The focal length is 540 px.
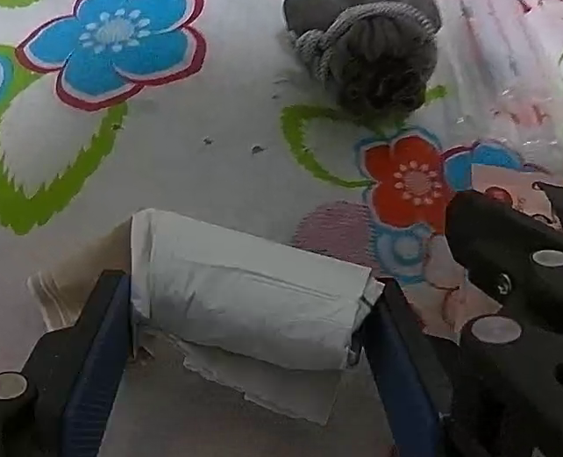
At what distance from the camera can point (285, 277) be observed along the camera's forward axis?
0.357 ft

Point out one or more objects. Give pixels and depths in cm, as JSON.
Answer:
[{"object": "rolled white plastic bag", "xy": [253, 292], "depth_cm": 10.8}]

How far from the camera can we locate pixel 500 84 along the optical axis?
0.183 meters

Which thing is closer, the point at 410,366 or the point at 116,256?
the point at 410,366

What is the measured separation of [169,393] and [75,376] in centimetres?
5.7

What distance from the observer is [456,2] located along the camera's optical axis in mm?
218

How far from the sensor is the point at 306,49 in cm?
17.3

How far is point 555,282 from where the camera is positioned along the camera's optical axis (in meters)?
0.076

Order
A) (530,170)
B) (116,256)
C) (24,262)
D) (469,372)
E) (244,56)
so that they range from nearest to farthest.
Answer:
(469,372) < (116,256) < (24,262) < (530,170) < (244,56)

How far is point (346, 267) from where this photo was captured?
0.110 m

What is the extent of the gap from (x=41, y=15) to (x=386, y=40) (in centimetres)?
16.6

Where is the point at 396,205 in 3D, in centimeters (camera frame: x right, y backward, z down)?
(3.6, -16.5, -0.7)

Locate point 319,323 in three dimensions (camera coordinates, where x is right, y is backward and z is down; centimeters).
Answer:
(0.7, -10.3, 1.8)

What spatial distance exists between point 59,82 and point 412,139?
0.136m

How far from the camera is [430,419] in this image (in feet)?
0.232

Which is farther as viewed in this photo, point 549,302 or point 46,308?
point 46,308

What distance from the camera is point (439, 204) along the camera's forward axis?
0.544 ft

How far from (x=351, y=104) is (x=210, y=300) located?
0.297 feet
